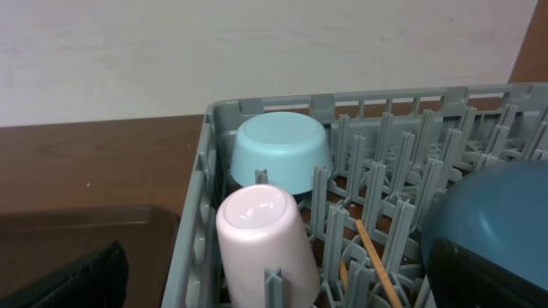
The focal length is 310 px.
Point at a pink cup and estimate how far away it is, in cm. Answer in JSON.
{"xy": [264, 240], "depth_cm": 19.2}
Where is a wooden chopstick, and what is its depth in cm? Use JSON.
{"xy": [388, 287], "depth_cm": 25.0}
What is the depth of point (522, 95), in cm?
43.1
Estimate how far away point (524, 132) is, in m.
0.452
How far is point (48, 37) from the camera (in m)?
0.524
